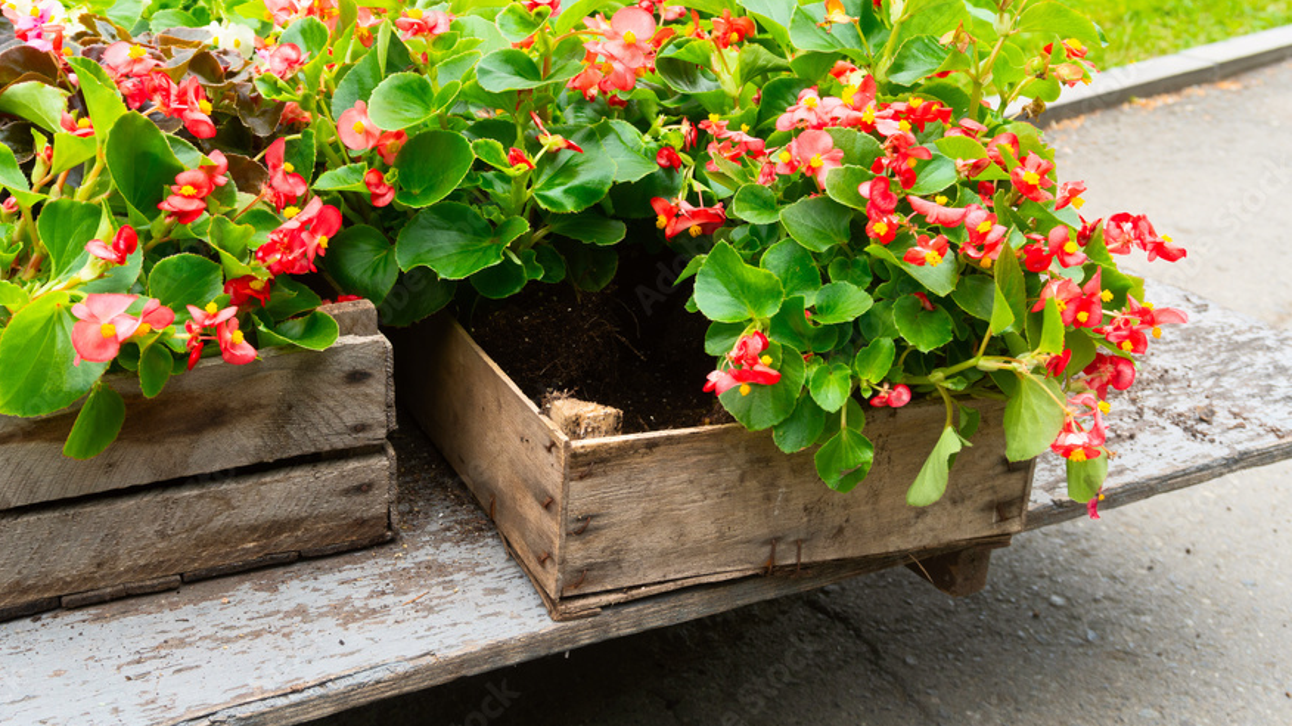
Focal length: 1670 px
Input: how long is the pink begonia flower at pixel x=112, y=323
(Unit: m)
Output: about 0.055 m
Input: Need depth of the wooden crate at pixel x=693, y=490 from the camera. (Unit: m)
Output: about 1.059 m
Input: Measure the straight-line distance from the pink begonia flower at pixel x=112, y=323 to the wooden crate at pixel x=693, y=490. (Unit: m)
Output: about 0.378 m
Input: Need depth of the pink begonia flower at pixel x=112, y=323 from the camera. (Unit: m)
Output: about 0.907 m
